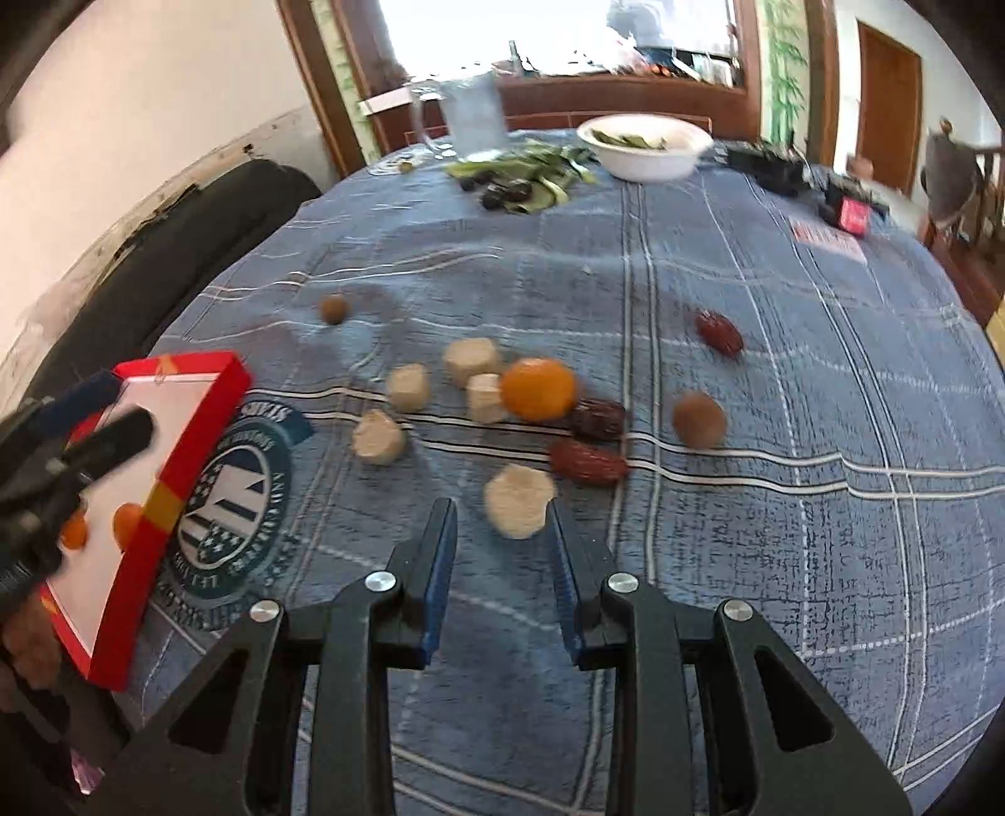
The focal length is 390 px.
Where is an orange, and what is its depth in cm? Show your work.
Pixel: (539, 386)
Opposite edges: (500, 390), (576, 390)
Span in pixels = 576 − 500 = 76 px
True span ≈ 3.3 cm
Distance = focal length × true span ÷ span in pixels = 390 × 3.3 ÷ 76 = 16.9 cm
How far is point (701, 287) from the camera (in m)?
0.216
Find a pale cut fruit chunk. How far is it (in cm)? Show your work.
Pixel: (518, 497)
Opposite edges: (503, 535), (529, 467)
Span in pixels = √((529 − 503)² + (535 − 467)²) = 73 px
True span ≈ 2.7 cm
Distance = focal length × true span ÷ span in pixels = 390 × 2.7 ÷ 73 = 14.4 cm
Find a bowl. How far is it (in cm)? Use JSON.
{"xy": [626, 162], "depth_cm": 31.4}
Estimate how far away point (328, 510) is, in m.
0.170
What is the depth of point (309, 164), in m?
1.300
